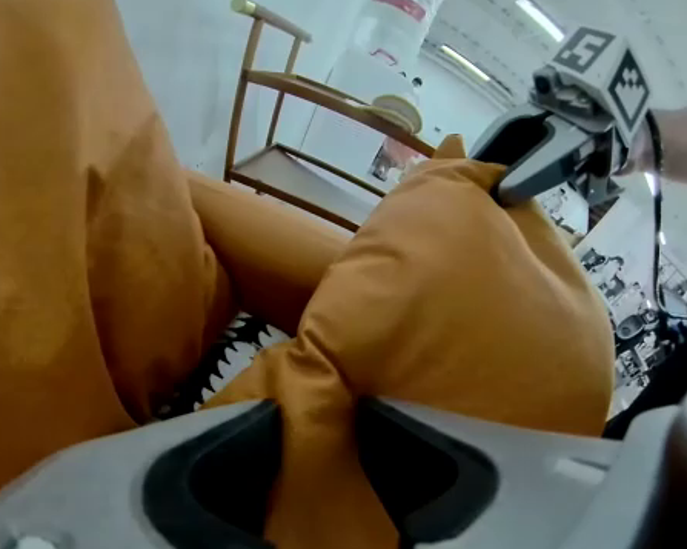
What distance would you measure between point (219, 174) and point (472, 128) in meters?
5.496

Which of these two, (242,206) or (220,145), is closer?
(242,206)

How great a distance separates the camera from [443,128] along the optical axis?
4317mm

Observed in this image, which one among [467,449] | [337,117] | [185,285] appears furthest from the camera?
[337,117]

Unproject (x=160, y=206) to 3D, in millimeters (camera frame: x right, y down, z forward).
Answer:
(-130, -51, 136)

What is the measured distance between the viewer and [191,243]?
16.8 centimetres

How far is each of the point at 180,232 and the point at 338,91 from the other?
25.52 inches

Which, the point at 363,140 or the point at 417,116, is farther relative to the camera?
the point at 363,140

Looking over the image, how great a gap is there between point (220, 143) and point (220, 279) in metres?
0.550

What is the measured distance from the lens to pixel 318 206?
0.535 m

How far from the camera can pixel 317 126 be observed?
890 millimetres

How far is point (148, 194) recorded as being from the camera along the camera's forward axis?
0.124 meters

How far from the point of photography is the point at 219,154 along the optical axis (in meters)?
0.580

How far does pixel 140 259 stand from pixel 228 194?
13.8 cm

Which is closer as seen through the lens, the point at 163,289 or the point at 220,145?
the point at 163,289

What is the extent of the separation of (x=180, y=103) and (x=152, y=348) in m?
0.472

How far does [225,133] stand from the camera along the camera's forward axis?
553 mm

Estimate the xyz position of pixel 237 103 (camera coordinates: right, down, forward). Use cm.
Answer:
(-21.0, -36.1, 39.6)

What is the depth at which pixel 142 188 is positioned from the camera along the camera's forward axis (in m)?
0.118

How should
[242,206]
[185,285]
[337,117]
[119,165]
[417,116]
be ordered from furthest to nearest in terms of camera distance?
[337,117]
[417,116]
[242,206]
[185,285]
[119,165]

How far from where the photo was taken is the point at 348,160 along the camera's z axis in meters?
0.982

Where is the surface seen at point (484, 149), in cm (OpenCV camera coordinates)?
(14.8, -12.9, 21.1)

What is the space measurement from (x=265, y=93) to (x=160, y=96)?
1.391 ft
